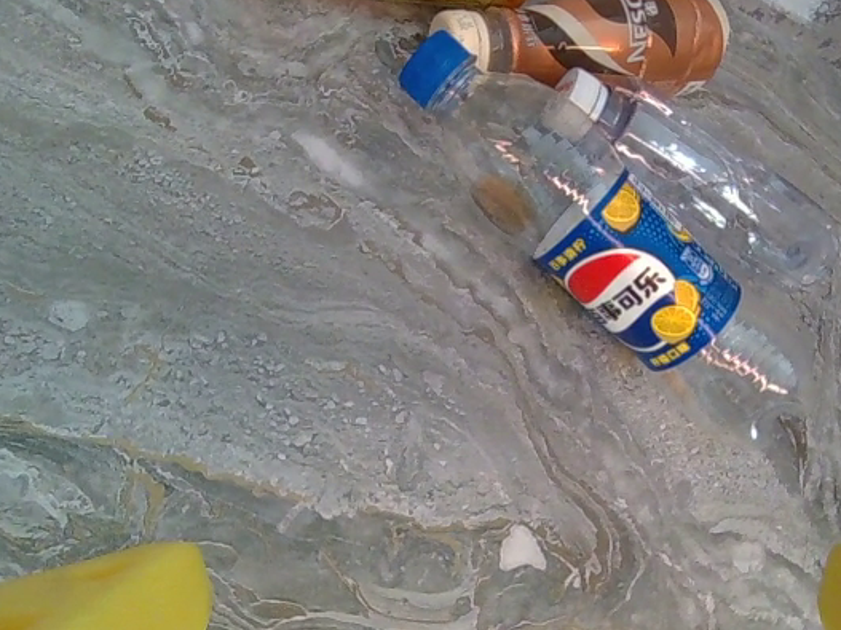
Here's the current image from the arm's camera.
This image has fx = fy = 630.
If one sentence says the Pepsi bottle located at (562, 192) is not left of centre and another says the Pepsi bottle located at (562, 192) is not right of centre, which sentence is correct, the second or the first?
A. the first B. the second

A

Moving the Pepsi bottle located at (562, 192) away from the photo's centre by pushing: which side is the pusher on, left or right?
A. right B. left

B

